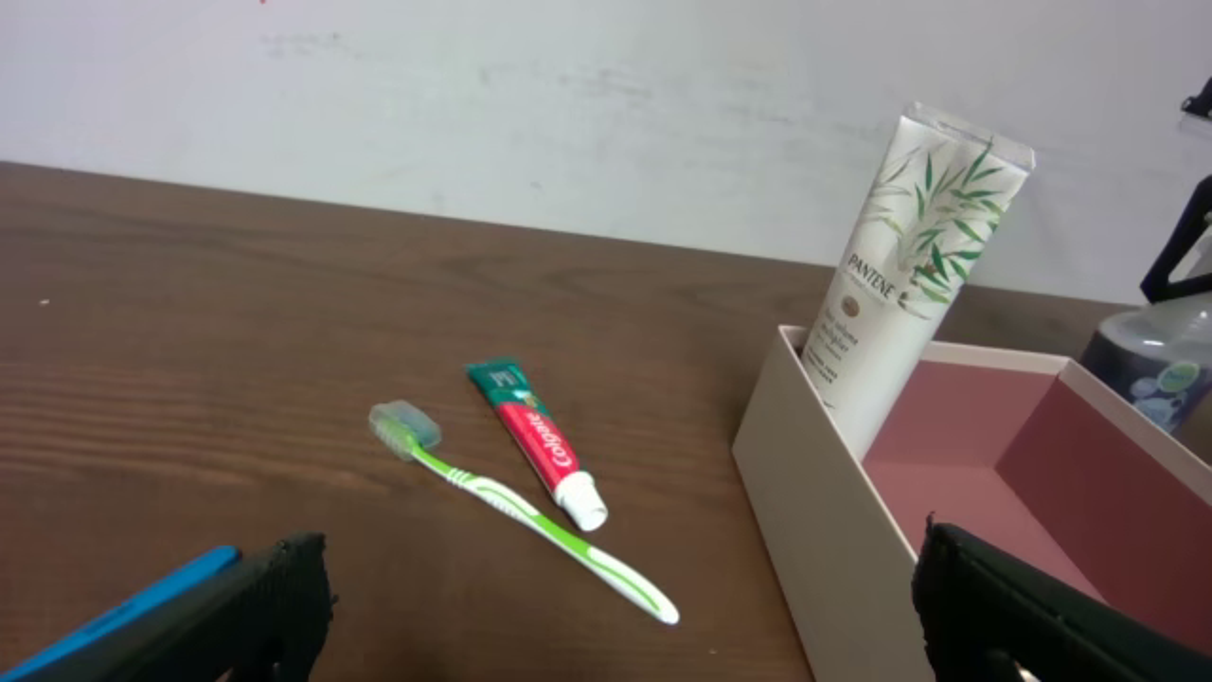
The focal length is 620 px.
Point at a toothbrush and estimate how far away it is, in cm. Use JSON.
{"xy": [406, 429], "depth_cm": 32.4}
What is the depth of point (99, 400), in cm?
31.9
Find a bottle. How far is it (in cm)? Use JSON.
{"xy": [1146, 353], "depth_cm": 39.1}
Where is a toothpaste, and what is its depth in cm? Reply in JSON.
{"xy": [499, 377], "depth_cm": 37.5}
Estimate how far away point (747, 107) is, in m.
0.557
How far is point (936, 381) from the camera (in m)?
0.356
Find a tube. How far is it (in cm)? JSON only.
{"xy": [953, 171], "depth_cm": 23.7}
